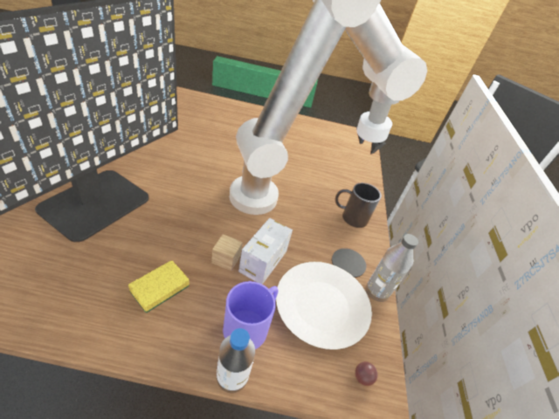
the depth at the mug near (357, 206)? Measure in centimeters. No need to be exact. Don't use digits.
ninety-four centimetres
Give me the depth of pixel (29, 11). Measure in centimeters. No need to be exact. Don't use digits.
fifty-seven centimetres
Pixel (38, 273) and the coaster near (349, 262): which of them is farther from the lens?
the coaster near (349, 262)
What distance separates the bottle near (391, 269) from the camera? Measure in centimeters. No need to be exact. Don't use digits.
seventy-five centimetres
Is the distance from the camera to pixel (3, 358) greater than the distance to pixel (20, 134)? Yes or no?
yes
